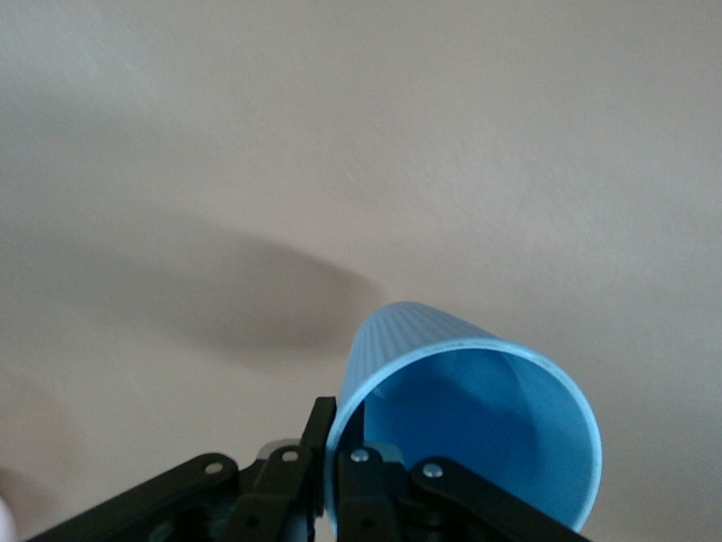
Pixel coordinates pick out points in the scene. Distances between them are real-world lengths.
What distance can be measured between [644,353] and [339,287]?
233 millimetres

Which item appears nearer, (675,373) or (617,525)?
(675,373)

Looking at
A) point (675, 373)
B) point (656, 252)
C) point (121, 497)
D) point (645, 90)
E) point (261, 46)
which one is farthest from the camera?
point (675, 373)

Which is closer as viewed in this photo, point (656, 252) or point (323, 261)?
point (323, 261)

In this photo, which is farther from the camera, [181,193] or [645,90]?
[645,90]

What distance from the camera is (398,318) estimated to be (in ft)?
0.666

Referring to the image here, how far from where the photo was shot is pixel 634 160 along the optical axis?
28.4 centimetres

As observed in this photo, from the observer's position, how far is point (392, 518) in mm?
87

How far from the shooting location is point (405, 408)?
0.225 m

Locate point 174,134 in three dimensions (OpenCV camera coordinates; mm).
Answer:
(-106, -78, 241)

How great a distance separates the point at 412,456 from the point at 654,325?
0.231 metres

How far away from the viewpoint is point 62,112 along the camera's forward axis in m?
0.231

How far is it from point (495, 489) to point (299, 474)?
4.8 cm

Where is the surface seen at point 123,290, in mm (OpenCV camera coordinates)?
(-142, 9, 257)

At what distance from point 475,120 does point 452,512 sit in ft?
0.740

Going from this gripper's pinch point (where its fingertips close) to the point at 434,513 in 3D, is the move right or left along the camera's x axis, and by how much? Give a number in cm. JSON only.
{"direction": "right", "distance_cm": 2.7}

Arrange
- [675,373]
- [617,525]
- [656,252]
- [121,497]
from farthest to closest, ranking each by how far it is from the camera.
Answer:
[617,525] > [675,373] > [656,252] > [121,497]

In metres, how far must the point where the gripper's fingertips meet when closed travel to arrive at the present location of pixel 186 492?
0.072

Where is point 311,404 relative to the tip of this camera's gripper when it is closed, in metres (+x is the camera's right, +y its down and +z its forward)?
(-0.025, 0.023, 0.126)

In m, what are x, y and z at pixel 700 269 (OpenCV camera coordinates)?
(0.240, -0.005, 0.310)

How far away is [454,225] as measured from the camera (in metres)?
0.276

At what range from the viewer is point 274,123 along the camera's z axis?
0.812 ft

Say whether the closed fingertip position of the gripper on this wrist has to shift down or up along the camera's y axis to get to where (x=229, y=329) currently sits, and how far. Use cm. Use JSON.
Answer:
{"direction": "up", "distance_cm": 2.9}

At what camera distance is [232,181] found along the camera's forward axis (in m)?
0.251

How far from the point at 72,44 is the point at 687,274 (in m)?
0.409

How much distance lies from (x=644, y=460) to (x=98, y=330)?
40.6cm

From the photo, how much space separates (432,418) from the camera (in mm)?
211
